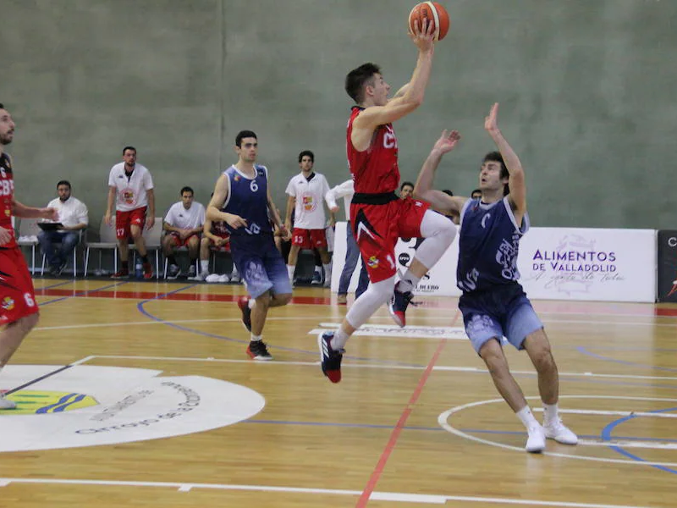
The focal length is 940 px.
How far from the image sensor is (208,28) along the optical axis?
1767 cm

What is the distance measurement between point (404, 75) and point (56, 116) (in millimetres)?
6734

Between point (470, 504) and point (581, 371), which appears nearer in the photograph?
point (470, 504)

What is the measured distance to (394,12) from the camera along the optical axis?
56.3 feet

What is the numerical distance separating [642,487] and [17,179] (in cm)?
1580

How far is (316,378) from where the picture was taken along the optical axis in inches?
311

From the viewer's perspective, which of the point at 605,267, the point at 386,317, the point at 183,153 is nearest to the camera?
the point at 386,317

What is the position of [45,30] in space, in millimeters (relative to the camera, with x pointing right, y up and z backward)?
(-5619, 4289, -18025)

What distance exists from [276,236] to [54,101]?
5782mm

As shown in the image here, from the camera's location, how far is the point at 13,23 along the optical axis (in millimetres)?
18063

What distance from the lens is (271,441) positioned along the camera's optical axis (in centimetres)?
576

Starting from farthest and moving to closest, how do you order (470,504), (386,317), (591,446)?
(386,317) → (591,446) → (470,504)

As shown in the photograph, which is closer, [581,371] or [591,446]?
[591,446]

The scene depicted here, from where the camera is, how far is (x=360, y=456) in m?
5.46

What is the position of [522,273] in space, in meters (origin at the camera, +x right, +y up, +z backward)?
(2.83, -0.29, -14.37)

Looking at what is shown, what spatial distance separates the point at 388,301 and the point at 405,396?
85 cm

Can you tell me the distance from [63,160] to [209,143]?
2900 millimetres

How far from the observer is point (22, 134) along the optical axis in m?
18.2

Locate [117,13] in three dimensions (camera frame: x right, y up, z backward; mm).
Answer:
(-4211, 4582, -17886)

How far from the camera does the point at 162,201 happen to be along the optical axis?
17.9 meters

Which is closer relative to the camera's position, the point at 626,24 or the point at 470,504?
the point at 470,504

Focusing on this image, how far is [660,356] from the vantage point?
9336mm

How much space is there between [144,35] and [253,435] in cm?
1348
